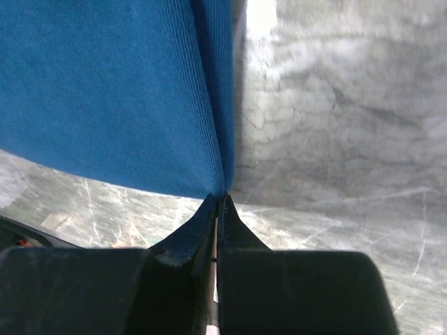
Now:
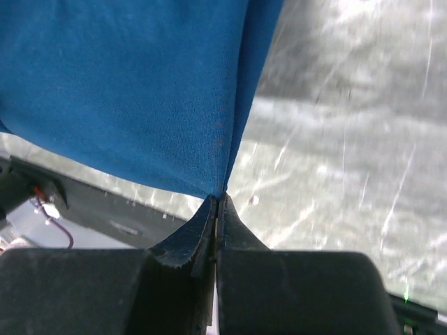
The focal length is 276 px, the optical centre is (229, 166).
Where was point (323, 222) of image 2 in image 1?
hidden
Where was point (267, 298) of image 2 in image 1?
on the gripper
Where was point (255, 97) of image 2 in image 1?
hidden
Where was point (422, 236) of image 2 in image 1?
out of view
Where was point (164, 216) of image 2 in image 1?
hidden
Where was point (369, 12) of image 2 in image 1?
[351, 206]
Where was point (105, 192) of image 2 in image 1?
hidden
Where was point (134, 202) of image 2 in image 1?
hidden
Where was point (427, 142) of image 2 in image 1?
[419, 301]
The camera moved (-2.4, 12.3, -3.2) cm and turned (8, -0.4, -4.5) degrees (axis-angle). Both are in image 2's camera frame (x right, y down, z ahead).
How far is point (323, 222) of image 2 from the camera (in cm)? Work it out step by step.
In image 1: hidden, so can't triangulate
Depth by eye: about 25.6 cm
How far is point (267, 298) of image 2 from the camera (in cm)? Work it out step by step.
In image 1: it moves with the camera, so can't triangulate
Depth by eye: about 3.0 cm
